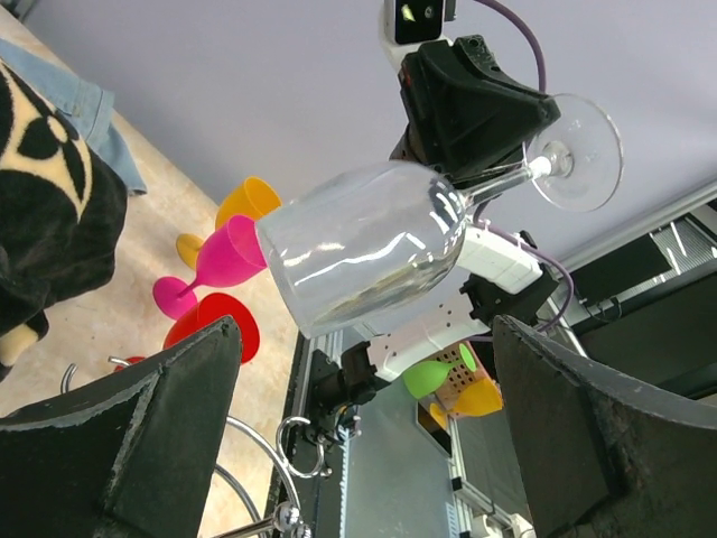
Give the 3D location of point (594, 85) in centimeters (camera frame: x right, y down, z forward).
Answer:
(41.2, -32.9, 77.5)

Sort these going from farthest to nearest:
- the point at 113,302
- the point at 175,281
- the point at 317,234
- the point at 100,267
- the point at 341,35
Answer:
the point at 341,35, the point at 175,281, the point at 113,302, the point at 100,267, the point at 317,234

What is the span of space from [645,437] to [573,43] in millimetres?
843

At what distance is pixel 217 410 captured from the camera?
0.13 m

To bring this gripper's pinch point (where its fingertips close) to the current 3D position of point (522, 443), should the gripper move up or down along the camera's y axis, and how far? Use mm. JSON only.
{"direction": "down", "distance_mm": 28}

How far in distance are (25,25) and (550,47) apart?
883mm

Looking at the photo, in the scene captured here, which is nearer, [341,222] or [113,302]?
[341,222]

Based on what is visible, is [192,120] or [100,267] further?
[192,120]

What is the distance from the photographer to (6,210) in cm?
32.9

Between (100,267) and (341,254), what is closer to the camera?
(341,254)

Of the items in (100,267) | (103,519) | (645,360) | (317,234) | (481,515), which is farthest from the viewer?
(645,360)

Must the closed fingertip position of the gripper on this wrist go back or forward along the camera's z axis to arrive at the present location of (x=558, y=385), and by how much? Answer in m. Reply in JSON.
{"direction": "back", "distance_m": 0.053}

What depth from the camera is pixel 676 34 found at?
726mm

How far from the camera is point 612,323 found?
4755mm

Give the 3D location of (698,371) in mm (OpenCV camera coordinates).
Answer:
(2810, 855, 3636)

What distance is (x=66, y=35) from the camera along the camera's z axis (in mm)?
736

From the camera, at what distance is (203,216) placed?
0.81 metres

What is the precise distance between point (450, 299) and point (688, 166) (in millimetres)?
602

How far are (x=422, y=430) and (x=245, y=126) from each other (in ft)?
2.59

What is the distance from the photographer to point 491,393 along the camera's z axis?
43.89 inches

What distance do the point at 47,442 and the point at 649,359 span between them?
526.0 cm

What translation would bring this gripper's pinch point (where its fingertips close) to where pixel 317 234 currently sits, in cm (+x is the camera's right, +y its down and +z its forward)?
(-1.9, -3.3, 2.4)

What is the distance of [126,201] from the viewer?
49.8cm

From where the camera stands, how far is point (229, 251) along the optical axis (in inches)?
21.75

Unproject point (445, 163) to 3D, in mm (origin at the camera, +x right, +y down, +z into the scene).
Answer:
(60, -78, 322)

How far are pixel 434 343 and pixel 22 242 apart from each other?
1.707 ft

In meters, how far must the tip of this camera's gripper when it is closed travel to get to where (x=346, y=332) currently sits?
0.88
